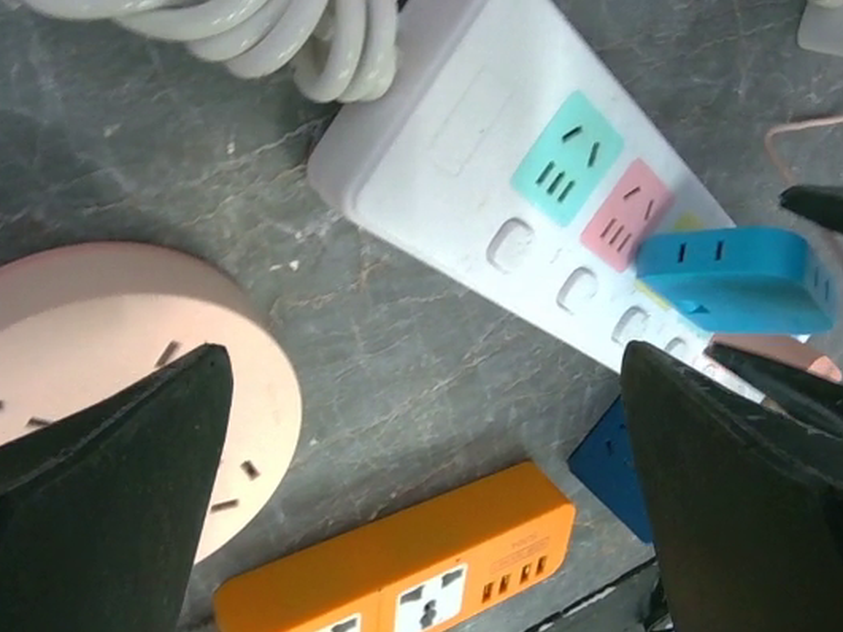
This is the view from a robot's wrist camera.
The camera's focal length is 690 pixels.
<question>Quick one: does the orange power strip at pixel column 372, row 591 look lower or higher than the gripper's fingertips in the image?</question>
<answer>lower</answer>
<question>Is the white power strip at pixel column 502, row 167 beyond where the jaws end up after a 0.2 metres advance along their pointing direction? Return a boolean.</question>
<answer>false</answer>
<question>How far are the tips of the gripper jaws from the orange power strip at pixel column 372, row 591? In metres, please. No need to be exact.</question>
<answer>about 0.16 metres</answer>
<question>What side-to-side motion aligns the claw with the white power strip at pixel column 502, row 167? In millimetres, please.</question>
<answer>23 millimetres right</answer>
